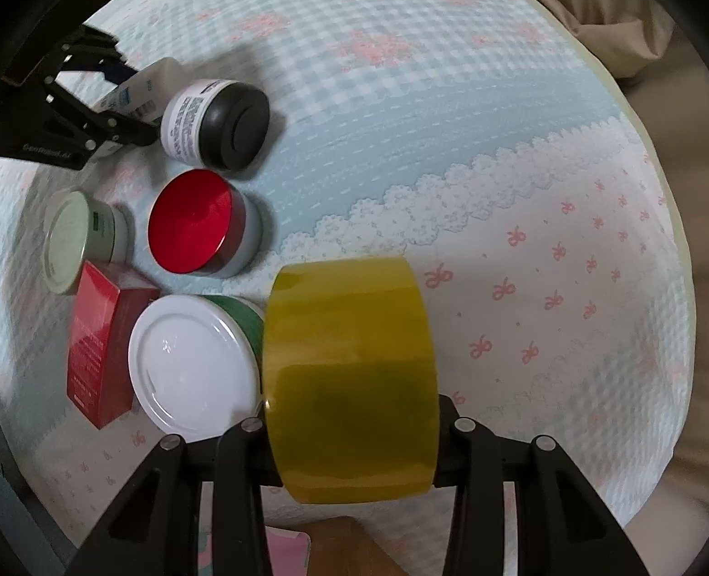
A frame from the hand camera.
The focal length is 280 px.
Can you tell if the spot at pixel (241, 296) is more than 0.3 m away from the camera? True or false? False.
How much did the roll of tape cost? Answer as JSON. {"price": null, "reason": "The photo doesn't show what the tape cost."}
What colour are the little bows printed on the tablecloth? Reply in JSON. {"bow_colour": "pink"}
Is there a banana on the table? No, there's no banana in view.
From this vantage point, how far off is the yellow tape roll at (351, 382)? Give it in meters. 0.066 m.
